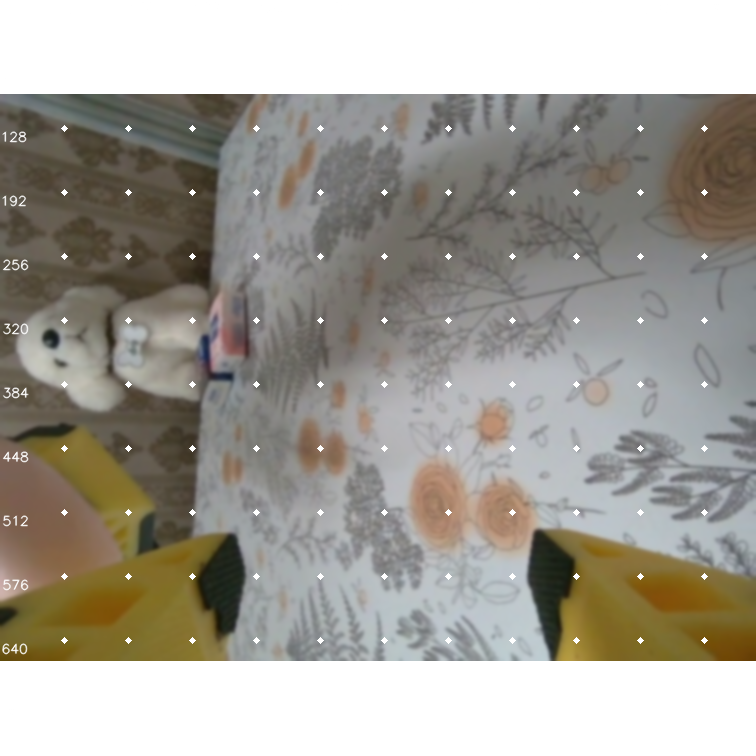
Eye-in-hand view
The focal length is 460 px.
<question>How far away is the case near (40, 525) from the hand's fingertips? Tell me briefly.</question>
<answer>I'd put it at 66 mm.</answer>
